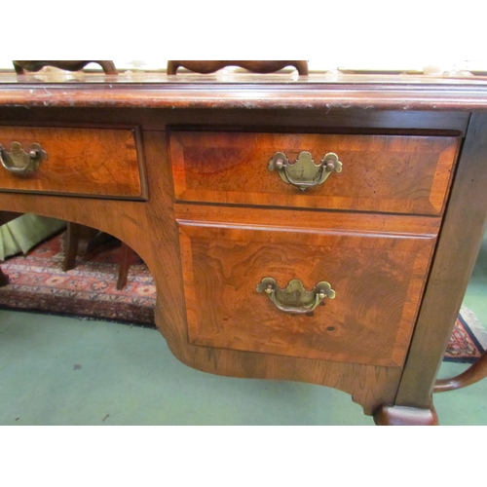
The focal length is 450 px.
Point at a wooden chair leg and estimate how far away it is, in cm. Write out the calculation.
Position in the image: (71, 245)
Opposite edges: (68, 270), (74, 223)
Span in the image = √((74 - 68)² + (270 - 223)²) = 47 px
Physical span ≈ 14.7 cm
Distance = focal length × physical span / span in the image = 450 × 14.7 / 47 = 140.7 cm
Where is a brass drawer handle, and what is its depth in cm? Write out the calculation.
Position in the image: (295, 295)
Opposite edges: (257, 291), (333, 298)
Span in the image = √((333 - 257)² + (298 - 291)²) = 76 px
Physical span ≈ 10.4 cm
Distance = focal length × physical span / span in the image = 450 × 10.4 / 76 = 61.6 cm
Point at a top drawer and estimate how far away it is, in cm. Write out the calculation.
Position in the image: (347, 188)
Opposite edges: (171, 163), (450, 174)
Span in the image = √((450 - 171)² + (174 - 163)²) = 279 px
Physical span ≈ 33.4 cm
Distance = focal length × physical span / span in the image = 450 × 33.4 / 279 = 53.9 cm
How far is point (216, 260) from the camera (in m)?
0.616
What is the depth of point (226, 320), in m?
0.655
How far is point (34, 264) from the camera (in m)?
1.515
